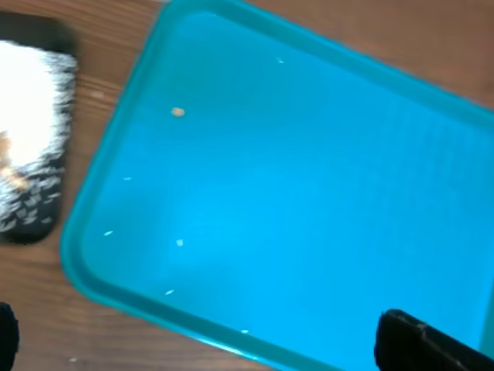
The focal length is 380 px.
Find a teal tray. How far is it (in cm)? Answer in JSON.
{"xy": [304, 207], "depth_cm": 35.3}
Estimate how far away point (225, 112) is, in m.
0.356
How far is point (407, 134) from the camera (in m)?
0.378
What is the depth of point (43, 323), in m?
0.313
